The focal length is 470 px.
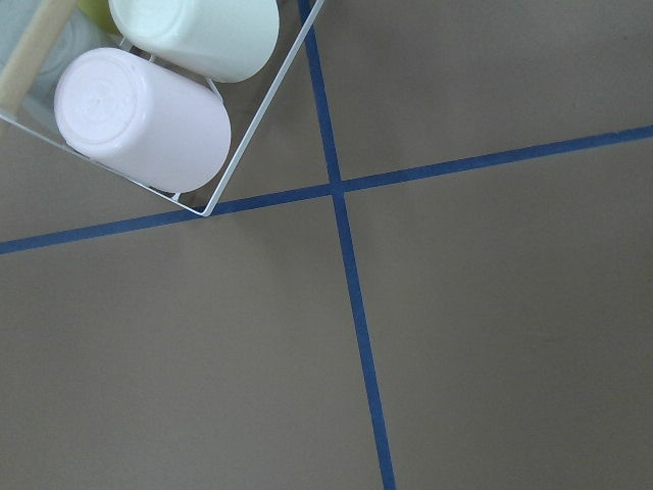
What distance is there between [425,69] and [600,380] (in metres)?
0.291

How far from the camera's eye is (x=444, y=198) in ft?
1.292

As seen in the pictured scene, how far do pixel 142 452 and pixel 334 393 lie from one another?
16.8 centimetres

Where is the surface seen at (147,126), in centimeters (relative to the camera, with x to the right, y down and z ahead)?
(-9.2, -6.3, 24.4)

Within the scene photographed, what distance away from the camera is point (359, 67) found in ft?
1.318

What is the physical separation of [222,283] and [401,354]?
0.524ft

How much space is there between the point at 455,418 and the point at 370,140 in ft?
0.782

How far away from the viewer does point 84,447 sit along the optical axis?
0.397 meters

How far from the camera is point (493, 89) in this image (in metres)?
0.396

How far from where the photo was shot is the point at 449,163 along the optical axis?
1.295ft

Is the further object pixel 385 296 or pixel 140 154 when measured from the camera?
pixel 385 296

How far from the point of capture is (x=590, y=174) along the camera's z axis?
0.389 metres

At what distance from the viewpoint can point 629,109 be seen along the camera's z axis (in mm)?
390

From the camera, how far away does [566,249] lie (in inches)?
15.24

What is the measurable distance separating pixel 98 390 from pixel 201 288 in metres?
0.122

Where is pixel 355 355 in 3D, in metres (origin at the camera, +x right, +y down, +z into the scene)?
(0.023, 0.089, 0.391)

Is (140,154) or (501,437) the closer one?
(140,154)

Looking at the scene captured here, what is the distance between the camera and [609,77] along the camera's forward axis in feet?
1.285

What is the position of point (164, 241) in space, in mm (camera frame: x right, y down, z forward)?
(-137, -5, 402)

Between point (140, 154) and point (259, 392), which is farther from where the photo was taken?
point (259, 392)

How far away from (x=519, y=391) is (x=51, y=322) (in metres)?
0.395
